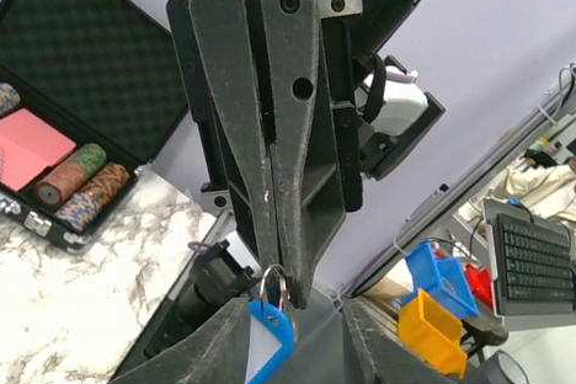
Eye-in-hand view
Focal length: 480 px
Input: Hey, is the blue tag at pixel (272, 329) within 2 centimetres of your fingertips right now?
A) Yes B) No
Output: A
